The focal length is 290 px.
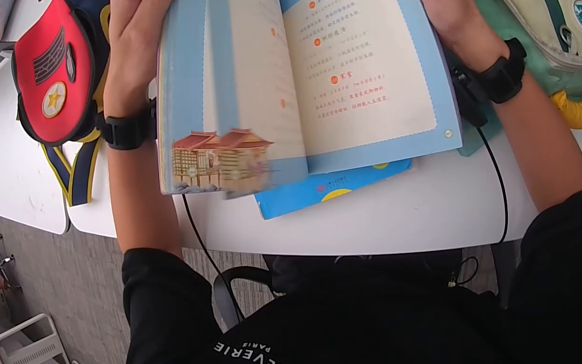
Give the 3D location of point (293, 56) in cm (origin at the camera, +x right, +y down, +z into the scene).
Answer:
(0.4, -12.7, 27.6)

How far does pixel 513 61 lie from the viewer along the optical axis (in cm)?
16.6

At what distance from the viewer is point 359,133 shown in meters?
0.256

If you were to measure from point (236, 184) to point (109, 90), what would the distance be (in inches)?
5.70

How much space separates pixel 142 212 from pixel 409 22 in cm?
32.0

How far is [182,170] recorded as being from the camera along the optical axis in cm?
18.5

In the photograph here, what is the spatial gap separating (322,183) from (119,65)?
22.9 centimetres

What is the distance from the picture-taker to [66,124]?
34.0cm

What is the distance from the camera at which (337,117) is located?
0.263 m

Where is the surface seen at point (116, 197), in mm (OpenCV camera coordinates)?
(-192, 21, 280)

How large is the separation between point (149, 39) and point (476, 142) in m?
0.335

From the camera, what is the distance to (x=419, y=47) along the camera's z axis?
20.0 centimetres

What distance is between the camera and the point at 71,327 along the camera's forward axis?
1.753 meters

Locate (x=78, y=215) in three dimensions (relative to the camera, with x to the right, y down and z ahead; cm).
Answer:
(-42.8, 7.9, 47.0)

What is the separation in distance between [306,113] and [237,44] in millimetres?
125

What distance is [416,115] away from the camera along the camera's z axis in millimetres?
223

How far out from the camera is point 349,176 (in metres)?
0.307
